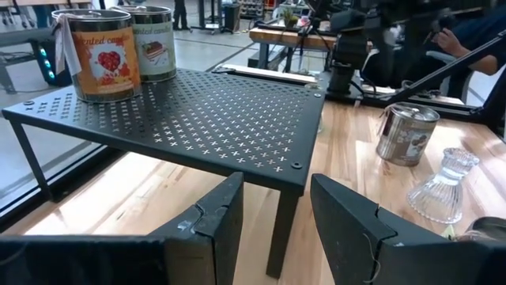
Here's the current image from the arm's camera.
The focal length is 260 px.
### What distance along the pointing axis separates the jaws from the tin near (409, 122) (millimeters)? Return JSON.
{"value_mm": 333}

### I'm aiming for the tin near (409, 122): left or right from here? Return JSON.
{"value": "right"}

